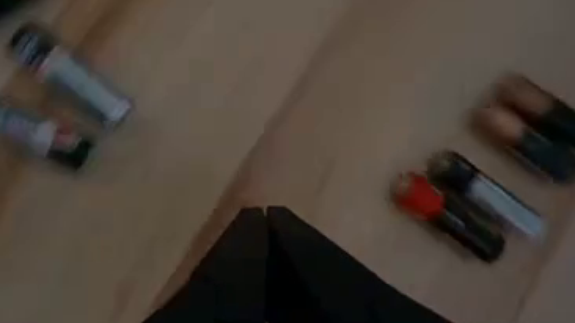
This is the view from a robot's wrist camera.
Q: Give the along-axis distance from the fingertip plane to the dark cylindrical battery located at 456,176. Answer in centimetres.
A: Something like 9.1 cm.
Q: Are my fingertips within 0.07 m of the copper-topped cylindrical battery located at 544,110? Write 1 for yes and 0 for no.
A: 0
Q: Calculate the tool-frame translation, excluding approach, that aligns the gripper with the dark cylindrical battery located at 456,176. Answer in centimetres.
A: Move 8.6 cm right and 2.7 cm down.
